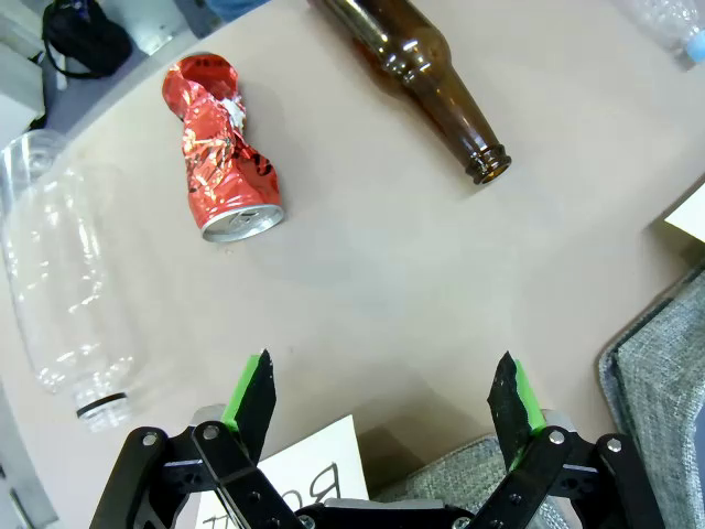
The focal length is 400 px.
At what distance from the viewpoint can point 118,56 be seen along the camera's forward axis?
1237mm

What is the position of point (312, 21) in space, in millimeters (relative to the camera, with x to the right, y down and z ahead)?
(-31, -194, 270)

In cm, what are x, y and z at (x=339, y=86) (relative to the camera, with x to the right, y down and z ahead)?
(-0.9, -12.9, 26.0)

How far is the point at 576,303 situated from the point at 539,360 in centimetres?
4.3

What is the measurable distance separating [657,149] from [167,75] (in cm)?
34.9

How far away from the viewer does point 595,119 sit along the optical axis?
23.0 cm

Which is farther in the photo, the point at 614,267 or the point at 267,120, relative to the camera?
the point at 267,120

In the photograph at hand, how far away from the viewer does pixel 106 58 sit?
47.24 inches

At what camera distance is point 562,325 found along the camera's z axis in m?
0.224

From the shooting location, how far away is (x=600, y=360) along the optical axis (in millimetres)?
216

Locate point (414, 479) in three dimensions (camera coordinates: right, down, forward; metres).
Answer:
(0.037, 0.123, 0.211)

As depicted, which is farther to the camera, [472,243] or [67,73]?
[67,73]

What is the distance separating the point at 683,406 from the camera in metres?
0.123

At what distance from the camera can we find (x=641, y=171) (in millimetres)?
222

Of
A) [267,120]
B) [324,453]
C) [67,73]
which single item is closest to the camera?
[324,453]

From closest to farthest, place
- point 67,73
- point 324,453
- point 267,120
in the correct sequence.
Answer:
point 324,453 < point 267,120 < point 67,73

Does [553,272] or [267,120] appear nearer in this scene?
[553,272]

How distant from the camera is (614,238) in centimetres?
22.2

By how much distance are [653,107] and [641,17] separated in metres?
0.099

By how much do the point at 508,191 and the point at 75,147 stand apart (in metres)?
0.368

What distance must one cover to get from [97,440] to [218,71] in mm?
309

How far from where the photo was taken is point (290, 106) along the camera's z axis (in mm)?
265

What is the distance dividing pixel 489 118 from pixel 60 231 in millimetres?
364
